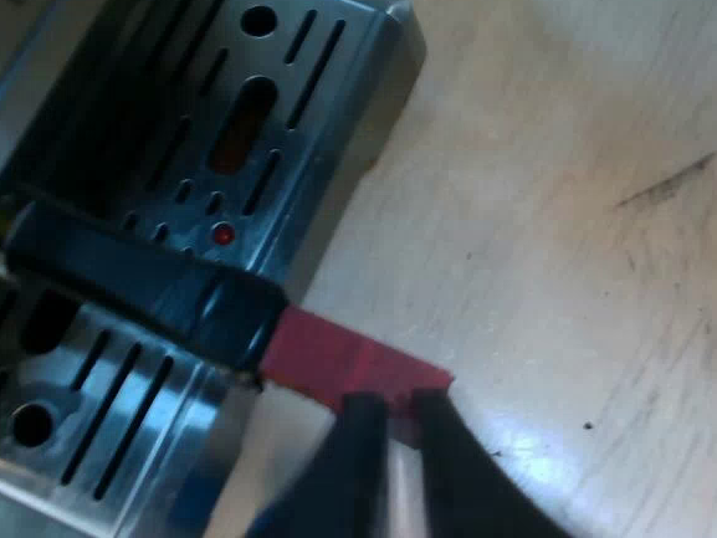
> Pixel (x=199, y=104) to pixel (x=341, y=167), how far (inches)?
About 2.9 in, straight-line.
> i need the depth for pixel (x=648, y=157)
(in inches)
About 16.2 in from the camera.
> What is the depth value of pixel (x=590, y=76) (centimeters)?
It's 43.0 cm away.
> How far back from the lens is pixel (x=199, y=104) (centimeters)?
The camera is 36.9 cm from pixel (x=199, y=104).
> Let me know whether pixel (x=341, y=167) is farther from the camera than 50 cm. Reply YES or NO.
NO
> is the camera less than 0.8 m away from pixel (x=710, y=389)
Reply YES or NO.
YES
